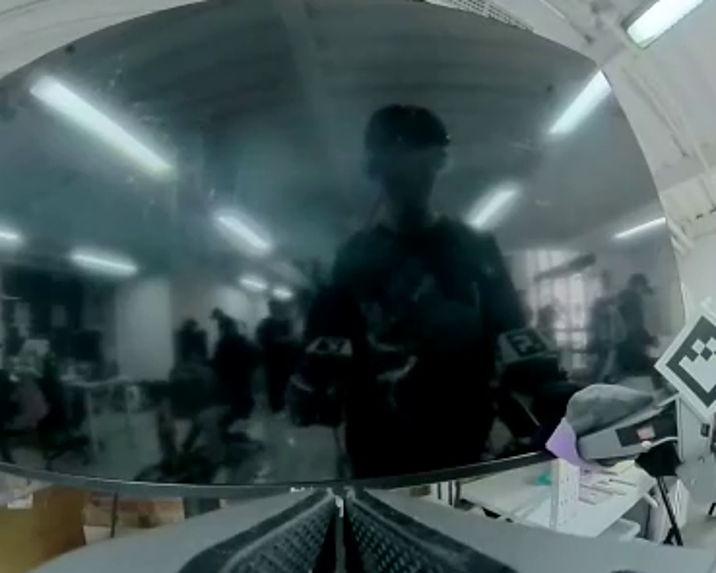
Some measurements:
- Measure the point at (x=78, y=420) to the screen near (x=284, y=245), straight line.
- 29.0 centimeters.
- how far is the point at (x=202, y=195) from the point at (x=453, y=307) in real life
- 26.3 centimeters.
- How far off is the screen near (x=284, y=245) from whoever took this picture?
- 26.3 centimeters.
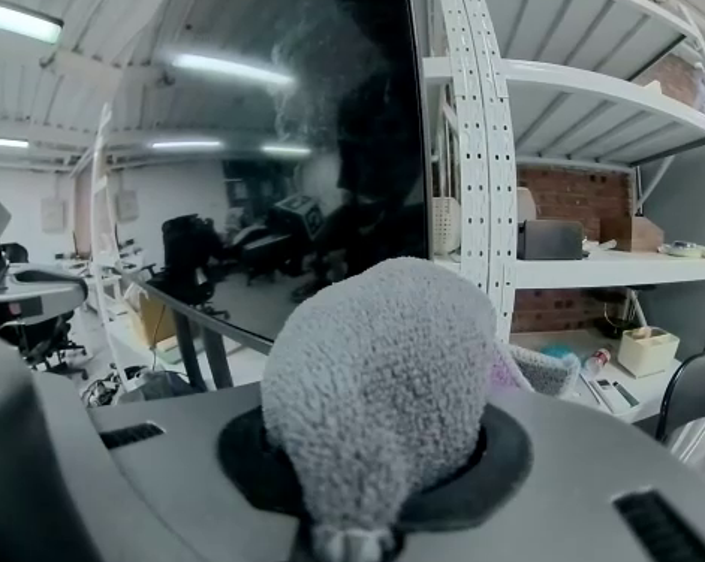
- Measure the point at (x=532, y=286) to the point at (x=503, y=65), straight line.
- 44.5 centimeters.
- how far is the point at (x=427, y=254) from the point at (x=511, y=290) in real life
- 37.8 centimeters.
- How far off is the point at (x=503, y=65) from whoever took this picture?
- 26.5 centimeters.
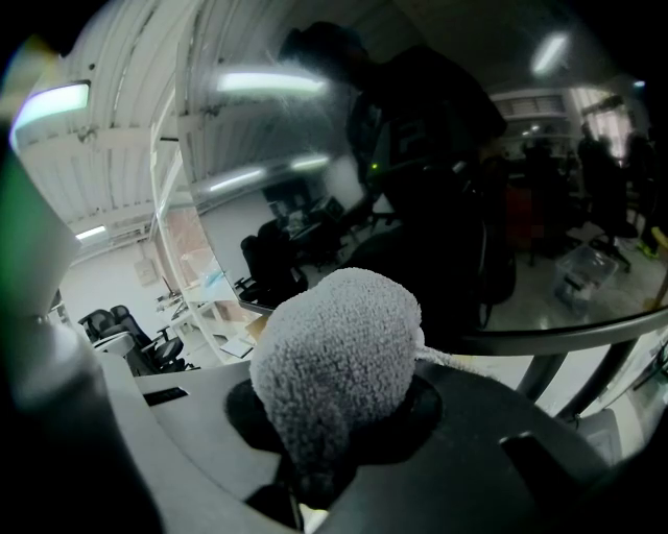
- Measure the point at (x=334, y=357) to the fluffy cloth near (x=336, y=365), straight line.
- 0.3 centimeters.
- how far is the point at (x=302, y=312) from the point at (x=287, y=384) in real life
- 2.7 centimeters.
- How far off is the fluffy cloth near (x=336, y=365) from whoever took this picture?
- 4.8 centimeters.
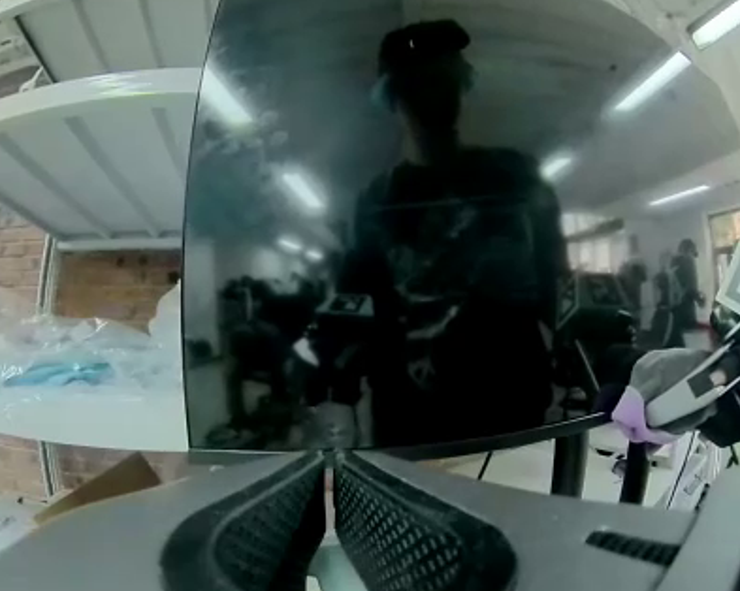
- Measure the point at (x=264, y=428) to the point at (x=328, y=281), straight line.
- 12.3 centimeters.
- how far is the point at (x=321, y=66) from the point at (x=132, y=435) in real life
- 39.4 centimeters.
- How far off is the point at (x=371, y=187) from whoever took this picture?
- 22.1 centimeters.
